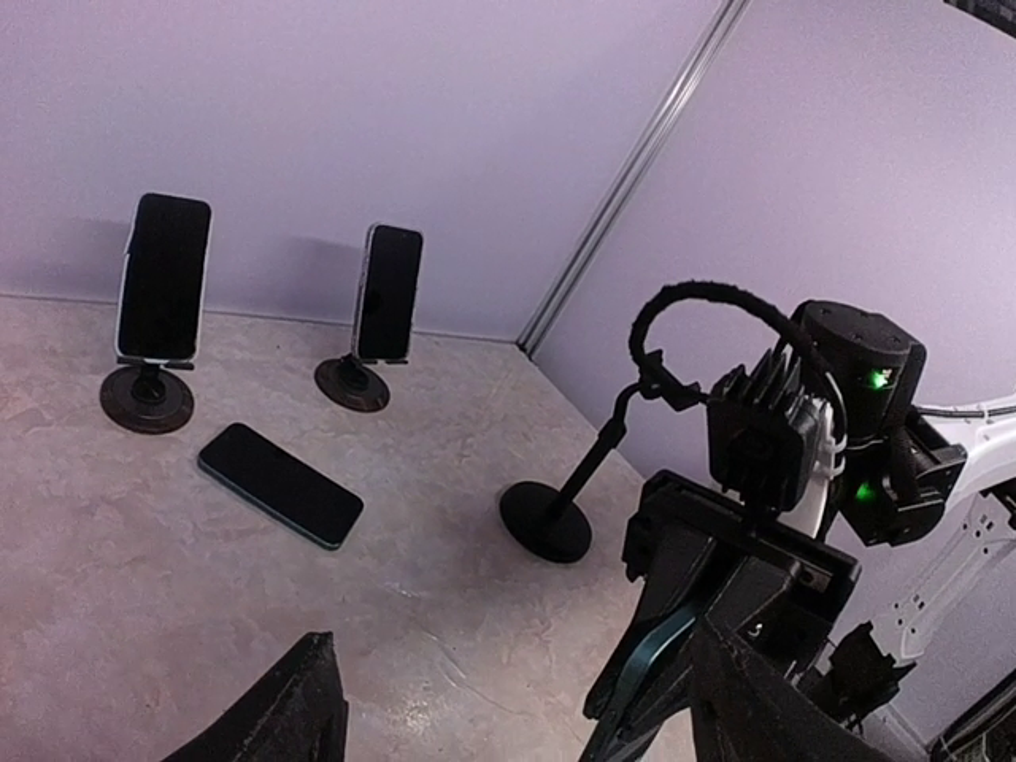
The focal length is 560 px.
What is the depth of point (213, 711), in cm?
27.0
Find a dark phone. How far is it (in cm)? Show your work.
Pixel: (386, 300)
Edges: (378, 360), (396, 227)
Size in pixels = sqrt((396 - 378)^2 + (360 - 227)^2) = 134 px
Actual size: about 14.5 cm
Depth = focal length * actual size / size in pixels = 560 * 14.5 / 134 = 60.6 cm
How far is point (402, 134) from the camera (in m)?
0.652
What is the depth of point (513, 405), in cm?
82.1
